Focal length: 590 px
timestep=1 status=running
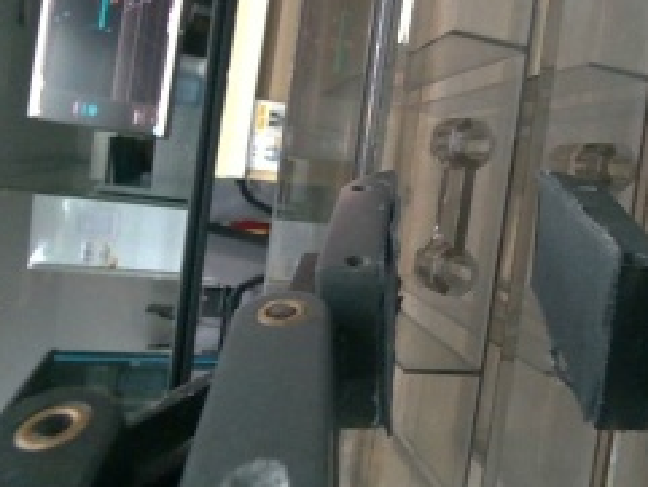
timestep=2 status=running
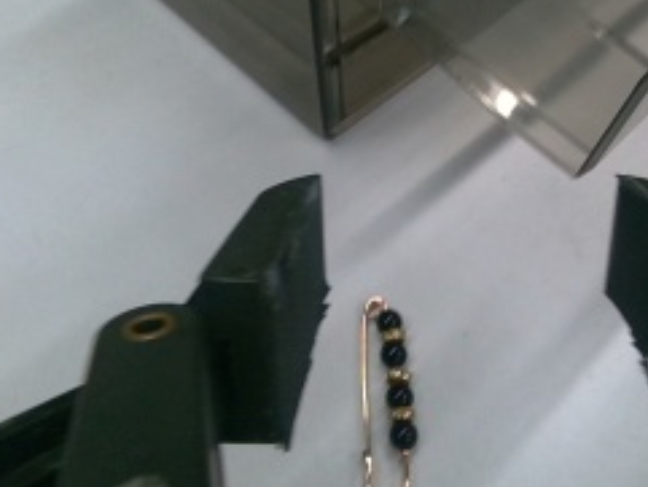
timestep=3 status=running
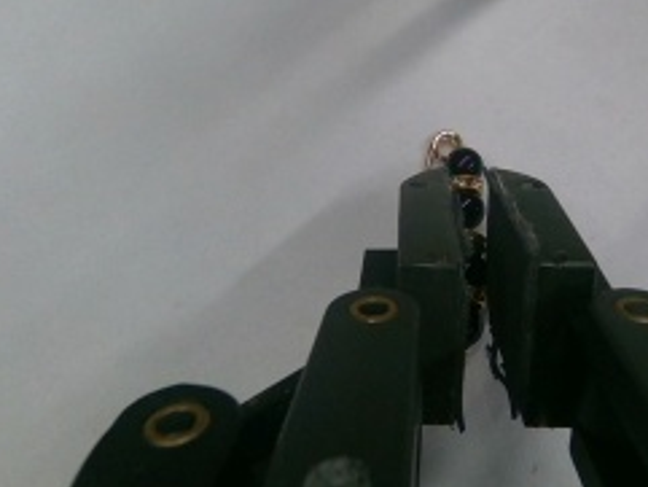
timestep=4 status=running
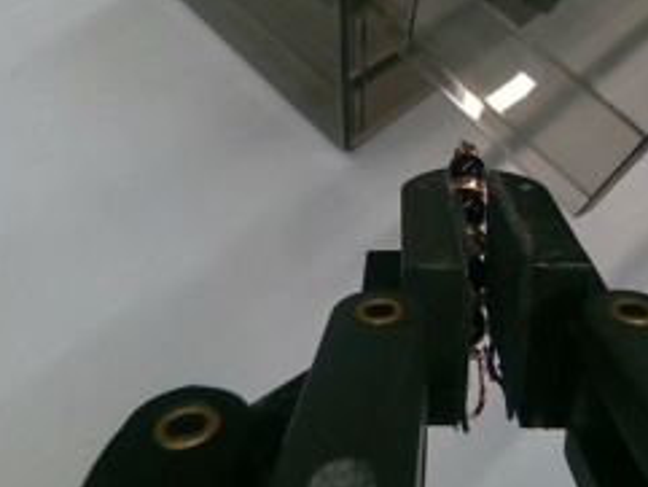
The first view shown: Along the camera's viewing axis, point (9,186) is 3.5 m out.
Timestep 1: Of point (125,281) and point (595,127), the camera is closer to point (595,127).
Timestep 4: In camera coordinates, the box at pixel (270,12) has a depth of 0.2 m.
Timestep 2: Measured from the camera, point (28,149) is 0.2 m away.
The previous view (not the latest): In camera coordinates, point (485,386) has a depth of 0.1 m.
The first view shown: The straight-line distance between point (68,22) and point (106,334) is 2.5 m.
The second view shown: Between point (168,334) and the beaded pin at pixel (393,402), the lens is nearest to point (168,334).
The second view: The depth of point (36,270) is 0.2 m.
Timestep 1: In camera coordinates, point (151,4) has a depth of 1.6 m.
